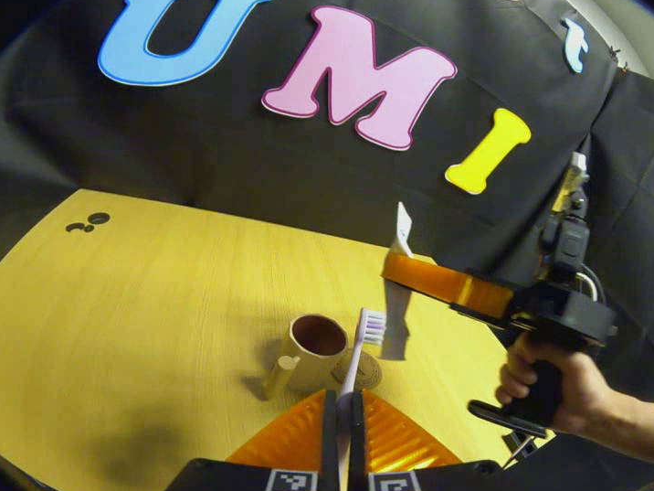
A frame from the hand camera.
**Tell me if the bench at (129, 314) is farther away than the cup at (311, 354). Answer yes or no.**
Yes

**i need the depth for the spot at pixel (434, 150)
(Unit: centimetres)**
65.6 cm

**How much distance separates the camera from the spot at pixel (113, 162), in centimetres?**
53.4 cm

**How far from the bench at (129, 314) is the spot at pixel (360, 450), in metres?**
0.421 m

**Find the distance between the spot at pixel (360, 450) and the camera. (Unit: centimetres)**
7.7 cm

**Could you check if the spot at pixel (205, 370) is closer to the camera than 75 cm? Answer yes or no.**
Yes

